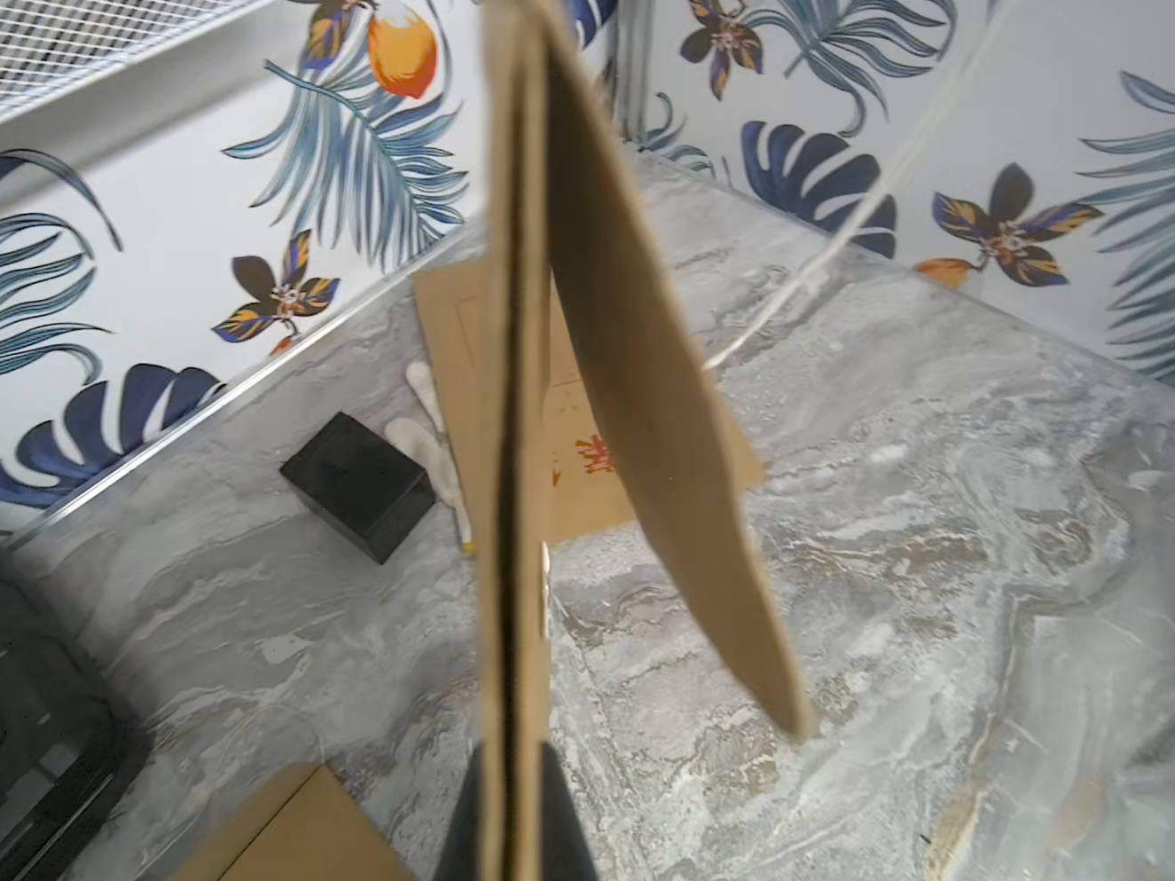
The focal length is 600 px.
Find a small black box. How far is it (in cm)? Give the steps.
Position in the image: (359, 485)
Edge pixels: (309, 440), (414, 527)
Span in pixels = √((414 - 309)² + (527 - 440)²) = 136 px
True span ≈ 11.3 cm
Distance = focal length · true span / span in pixels = 600 · 11.3 / 136 = 49.9 cm
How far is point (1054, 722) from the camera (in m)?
0.377
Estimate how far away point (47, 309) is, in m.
0.451
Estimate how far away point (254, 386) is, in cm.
59.1
